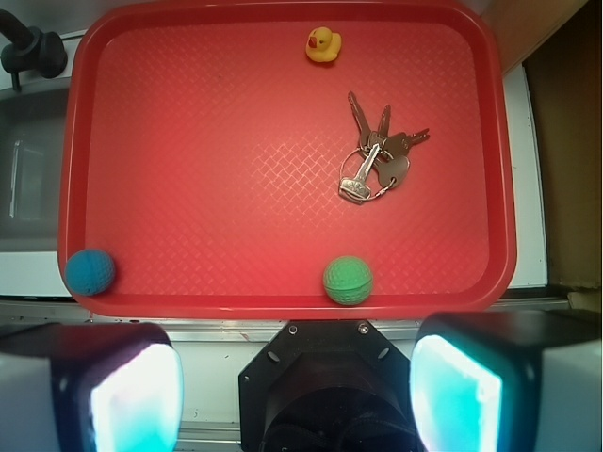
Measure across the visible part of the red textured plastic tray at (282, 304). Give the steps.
Actual size ≈ 41.5 cm
Edge pixels: (64, 160), (509, 160)
Size in the image = 509 − 64 = 445 px
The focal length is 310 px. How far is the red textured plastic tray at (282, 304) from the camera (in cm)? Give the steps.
Depth = focal length × actual size / size in the image = 310 × 41.5 / 445 = 28.9 cm
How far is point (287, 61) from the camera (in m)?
0.30
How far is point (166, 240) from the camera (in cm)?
29.0
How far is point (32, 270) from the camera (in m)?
0.31
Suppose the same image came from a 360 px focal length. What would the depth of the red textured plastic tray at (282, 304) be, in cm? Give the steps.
Depth = focal length × actual size / size in the image = 360 × 41.5 / 445 = 33.6 cm
